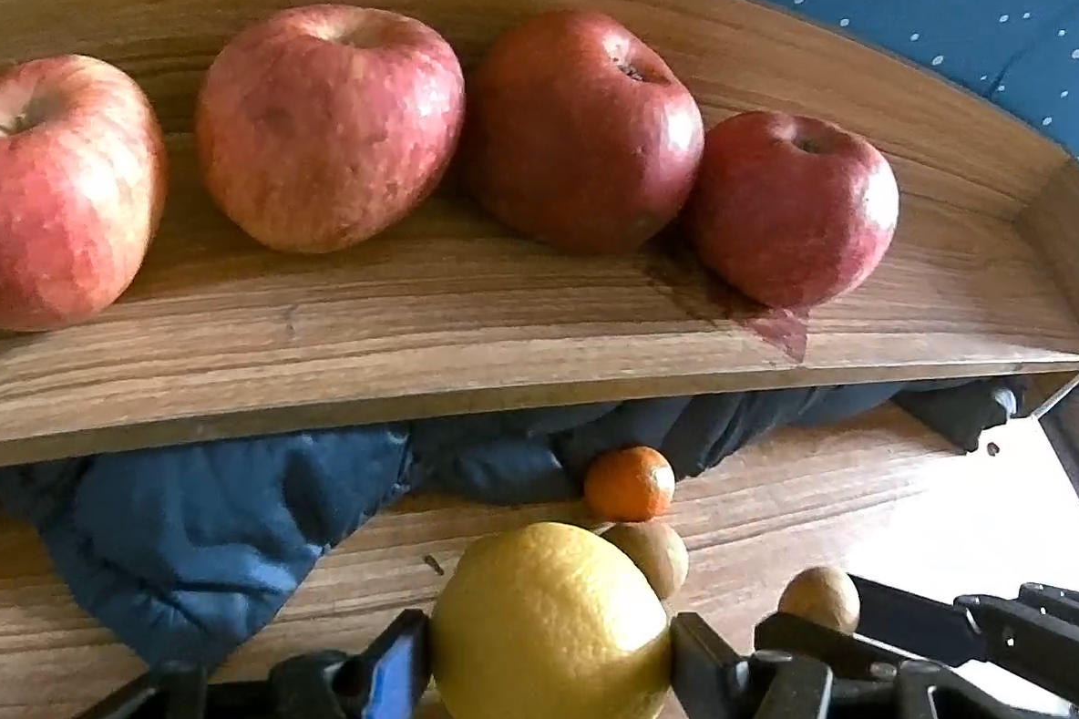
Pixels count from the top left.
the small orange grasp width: 2.9 cm
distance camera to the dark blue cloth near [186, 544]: 15.4 cm
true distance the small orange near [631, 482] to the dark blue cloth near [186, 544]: 13.3 cm
